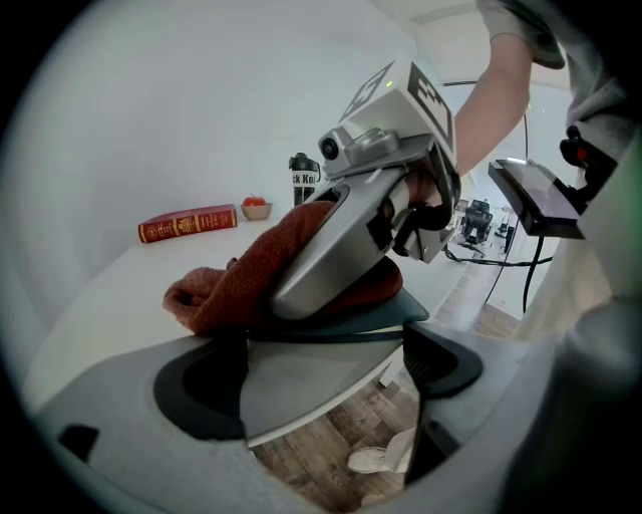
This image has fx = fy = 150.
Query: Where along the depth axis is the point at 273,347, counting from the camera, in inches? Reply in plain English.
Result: The range from the camera to the point at 273,347 is 3.7 in.
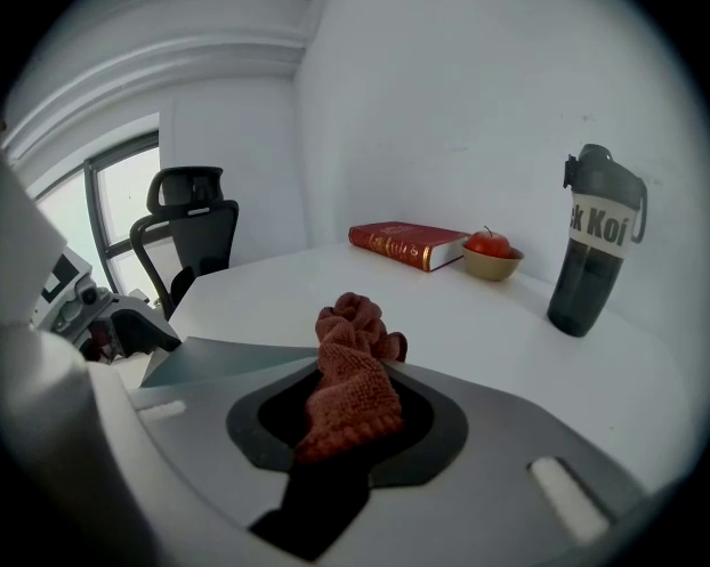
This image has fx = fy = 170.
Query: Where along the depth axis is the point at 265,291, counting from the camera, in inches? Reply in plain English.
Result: The range from the camera to the point at 265,291 is 10.9 in.
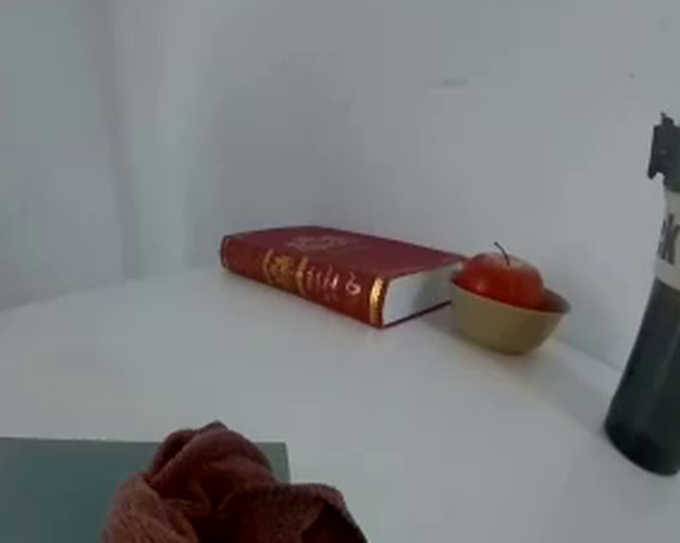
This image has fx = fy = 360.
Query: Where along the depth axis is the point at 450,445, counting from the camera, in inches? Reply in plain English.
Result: The range from the camera to the point at 450,445 is 8.4 in.
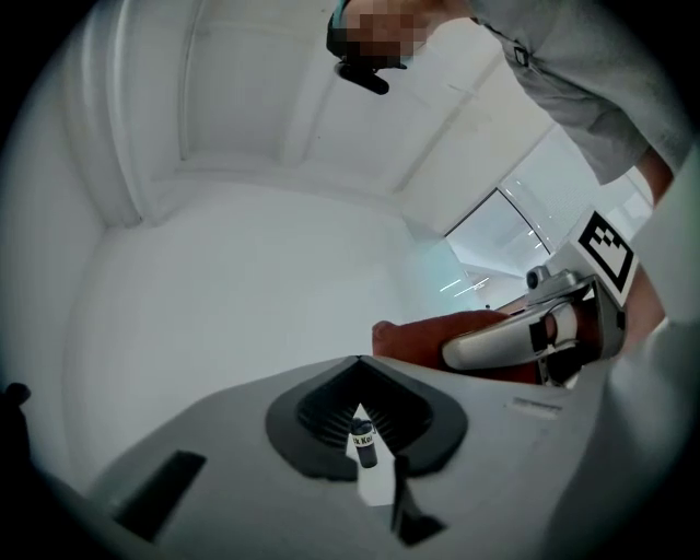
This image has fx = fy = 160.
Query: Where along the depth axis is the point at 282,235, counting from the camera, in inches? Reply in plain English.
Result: The range from the camera to the point at 282,235 is 40.6 in.
